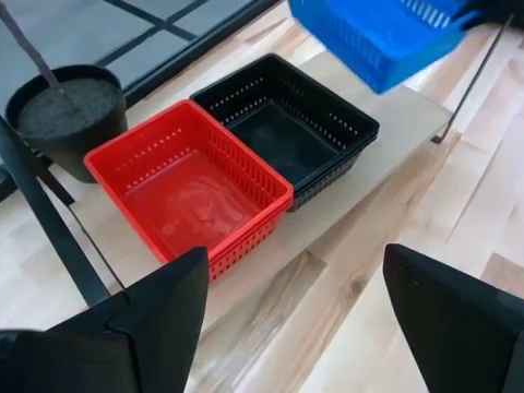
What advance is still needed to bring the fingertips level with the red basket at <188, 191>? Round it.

24 centimetres

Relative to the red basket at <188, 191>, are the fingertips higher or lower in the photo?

lower

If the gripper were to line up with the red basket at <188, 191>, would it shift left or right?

left

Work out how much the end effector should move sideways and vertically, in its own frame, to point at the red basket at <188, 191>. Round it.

left by 9 centimetres, down by 6 centimetres

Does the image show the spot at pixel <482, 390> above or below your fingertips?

below

